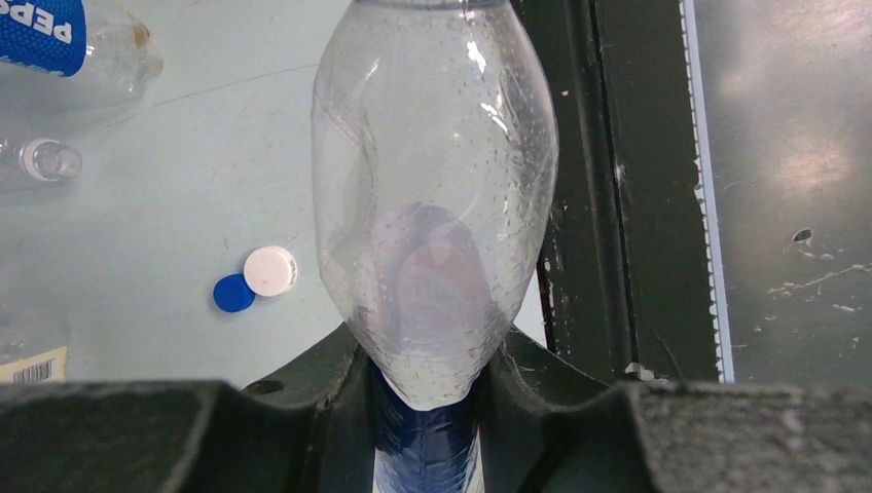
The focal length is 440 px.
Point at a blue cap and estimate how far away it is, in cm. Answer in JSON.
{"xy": [231, 293], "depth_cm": 35.1}
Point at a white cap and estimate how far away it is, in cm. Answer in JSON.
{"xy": [270, 264], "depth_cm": 34.7}
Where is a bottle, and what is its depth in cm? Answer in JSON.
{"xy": [80, 40], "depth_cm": 27.9}
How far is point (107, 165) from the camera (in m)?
0.36
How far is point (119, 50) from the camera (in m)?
0.35
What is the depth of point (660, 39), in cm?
31.5
